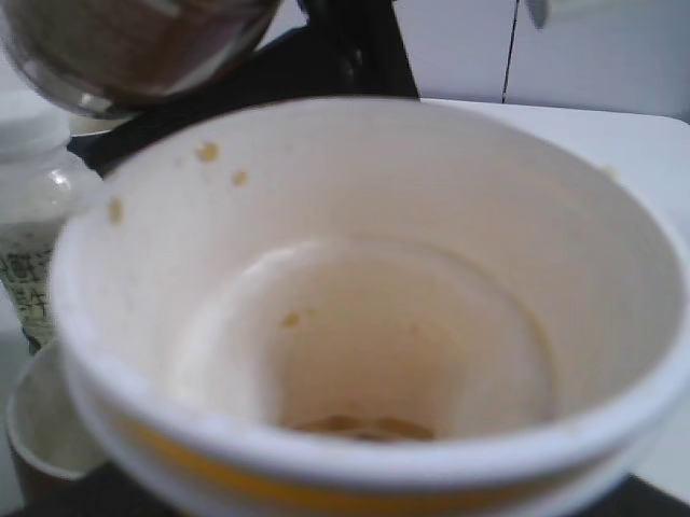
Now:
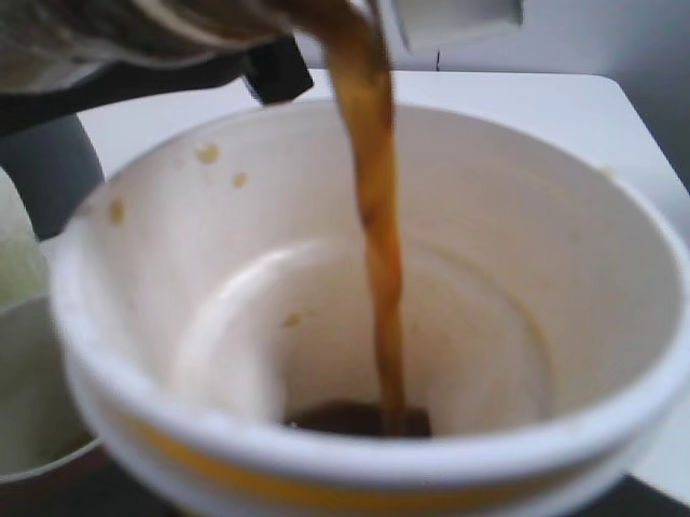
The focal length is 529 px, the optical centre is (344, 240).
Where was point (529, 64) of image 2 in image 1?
[598, 101]
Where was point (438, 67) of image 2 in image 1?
[504, 98]
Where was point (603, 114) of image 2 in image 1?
[674, 157]
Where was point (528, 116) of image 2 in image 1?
[596, 154]
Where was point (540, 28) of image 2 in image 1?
[612, 66]
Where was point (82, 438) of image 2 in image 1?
hidden
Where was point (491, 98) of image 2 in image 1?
[557, 133]
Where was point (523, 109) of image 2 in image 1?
[590, 146]
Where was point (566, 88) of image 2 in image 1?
[636, 128]
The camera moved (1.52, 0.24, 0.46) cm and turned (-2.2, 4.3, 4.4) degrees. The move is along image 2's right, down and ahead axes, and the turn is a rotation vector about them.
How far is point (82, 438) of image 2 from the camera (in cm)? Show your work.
Same point in image 1: hidden, so can't triangulate
Depth by eye ≈ 22.3 cm
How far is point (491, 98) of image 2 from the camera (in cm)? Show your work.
Same point in image 1: (557, 133)
Lens distortion: small
Corrected for the turn = (557, 133) rotated by (2.2, -4.3, -4.4) degrees = (504, 100)
Parallax in x = 504 - 491 = 13 px
Pixels from centre = 504 - 344 = 160 px
Depth = (focal length * move right - pixels from centre * move ahead) / parallax = (529 * 1.52 - 160 * 0.46) / 13 = (804.08 - 73.6) / 13 = 730.48 / 13 = 56.2 cm
